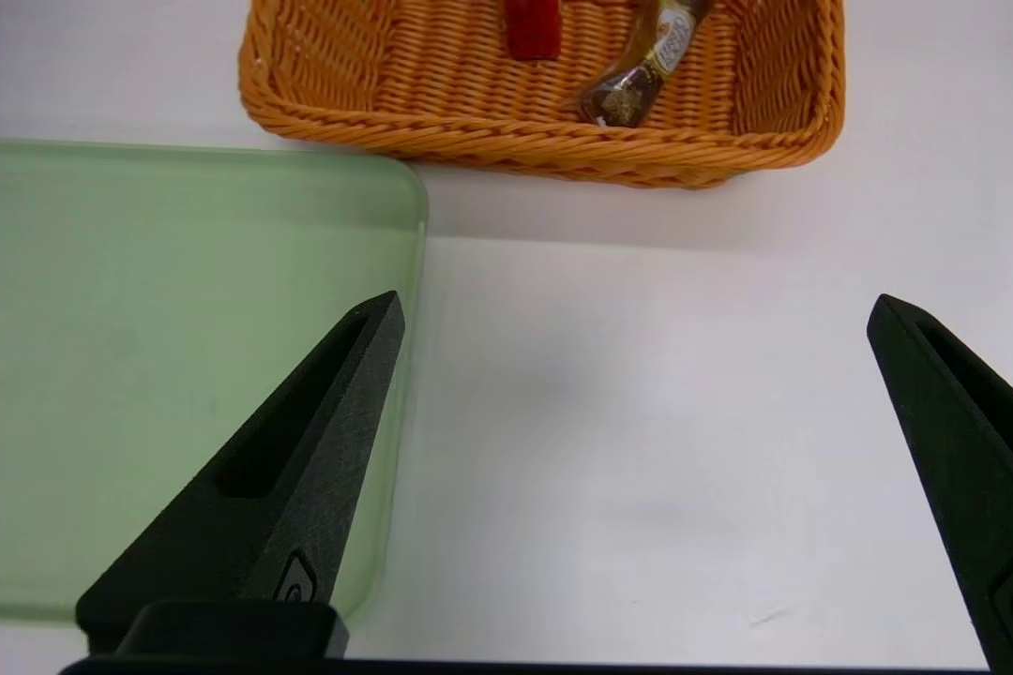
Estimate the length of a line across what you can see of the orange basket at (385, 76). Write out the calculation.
Physical span ≈ 28.9 cm
Edge pixels: (242, 93), (843, 93)
Span in the image = 843 - 242 = 601 px
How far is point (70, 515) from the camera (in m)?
0.318
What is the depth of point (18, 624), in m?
0.302
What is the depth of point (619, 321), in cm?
34.9
